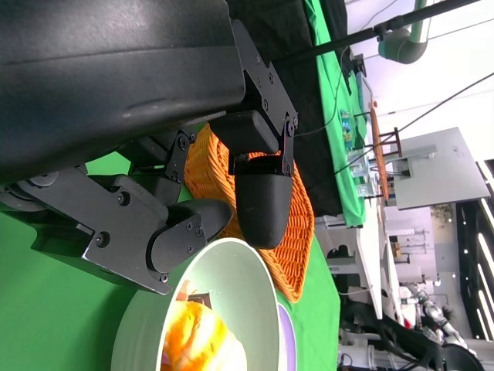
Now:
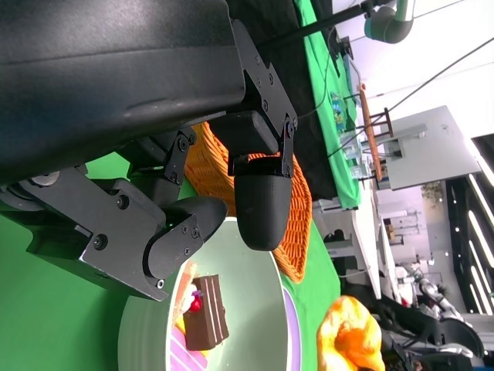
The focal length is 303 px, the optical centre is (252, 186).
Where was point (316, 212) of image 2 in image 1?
[320, 227]
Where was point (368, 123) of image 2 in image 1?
[377, 141]
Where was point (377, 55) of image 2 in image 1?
[390, 73]
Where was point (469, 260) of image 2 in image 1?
[477, 284]
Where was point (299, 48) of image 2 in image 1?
[311, 66]
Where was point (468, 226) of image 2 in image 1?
[477, 249]
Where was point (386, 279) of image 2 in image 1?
[389, 298]
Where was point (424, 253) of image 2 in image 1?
[431, 274]
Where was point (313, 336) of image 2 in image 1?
[309, 356]
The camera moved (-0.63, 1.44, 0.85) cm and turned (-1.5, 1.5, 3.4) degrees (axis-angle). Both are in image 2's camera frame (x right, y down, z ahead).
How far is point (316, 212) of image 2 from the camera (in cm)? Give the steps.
In image 1: (320, 227)
Lens distortion: small
With the camera's turn undone = (320, 227) rotated by (1.5, -1.5, -3.4) degrees = (314, 215)
Shift in y = 215 − 212 = 3 px, too small to triangulate
Depth ≈ 119.6 cm
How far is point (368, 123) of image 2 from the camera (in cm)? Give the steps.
In image 1: (377, 141)
Lens distortion: small
With the camera's turn undone = (377, 141) rotated by (1.5, -1.5, -3.4) degrees = (365, 126)
Shift in x = 365 − 368 = -3 px, too small to triangulate
Depth ≈ 117.1 cm
